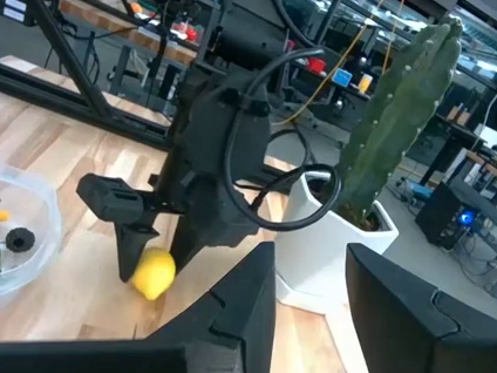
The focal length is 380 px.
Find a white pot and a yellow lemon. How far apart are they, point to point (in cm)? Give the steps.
White pot: pixel (311, 248), depth: about 44.8 cm
Yellow lemon: pixel (151, 278), depth: about 35.9 cm
Gap in the image plane: about 15.7 cm
Depth gap = 44.8 - 35.9 = 8.9 cm
Straight-line distance = sqrt(gap in the image plane^2 + depth gap^2) = sqrt(15.7^2 + 8.9^2) = 18.0 cm
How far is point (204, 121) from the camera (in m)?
0.300
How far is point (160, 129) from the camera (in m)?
0.721
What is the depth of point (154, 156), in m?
0.658
